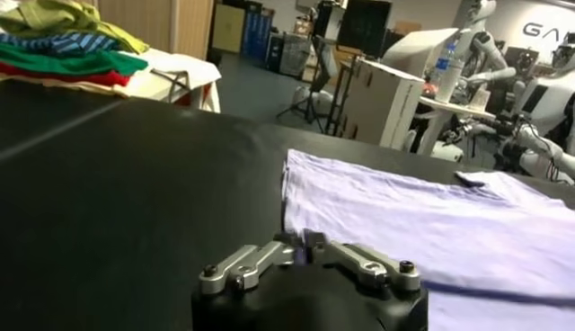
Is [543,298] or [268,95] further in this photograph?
[268,95]

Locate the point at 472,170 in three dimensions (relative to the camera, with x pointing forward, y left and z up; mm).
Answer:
(592, -372, -8)

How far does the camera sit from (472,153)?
3611mm

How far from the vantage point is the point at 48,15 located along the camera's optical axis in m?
0.553

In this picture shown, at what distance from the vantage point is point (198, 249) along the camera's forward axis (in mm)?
252

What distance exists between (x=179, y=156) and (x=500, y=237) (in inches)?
16.98

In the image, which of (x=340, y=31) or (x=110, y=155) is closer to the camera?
(x=110, y=155)

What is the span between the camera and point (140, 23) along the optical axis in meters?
1.855

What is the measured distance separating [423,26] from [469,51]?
4.279 metres

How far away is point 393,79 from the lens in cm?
127.4

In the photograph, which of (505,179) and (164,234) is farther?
(505,179)

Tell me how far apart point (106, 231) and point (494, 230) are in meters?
0.447

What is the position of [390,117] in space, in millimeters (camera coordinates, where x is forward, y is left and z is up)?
(1283, -446, 213)

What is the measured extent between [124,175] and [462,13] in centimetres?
743.9

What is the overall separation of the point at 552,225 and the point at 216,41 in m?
7.544

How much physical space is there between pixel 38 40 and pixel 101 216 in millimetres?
484

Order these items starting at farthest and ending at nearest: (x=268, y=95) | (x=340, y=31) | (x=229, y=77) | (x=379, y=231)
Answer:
(x=229, y=77)
(x=268, y=95)
(x=340, y=31)
(x=379, y=231)

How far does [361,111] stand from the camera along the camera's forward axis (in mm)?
1631

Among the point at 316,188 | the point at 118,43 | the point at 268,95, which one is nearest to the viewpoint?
the point at 316,188

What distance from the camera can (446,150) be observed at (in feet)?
9.223

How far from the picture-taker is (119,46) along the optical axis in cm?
64.8

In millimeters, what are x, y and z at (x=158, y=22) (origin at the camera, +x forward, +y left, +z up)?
(1844, 815, 902)

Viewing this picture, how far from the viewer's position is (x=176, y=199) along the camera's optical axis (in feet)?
1.012
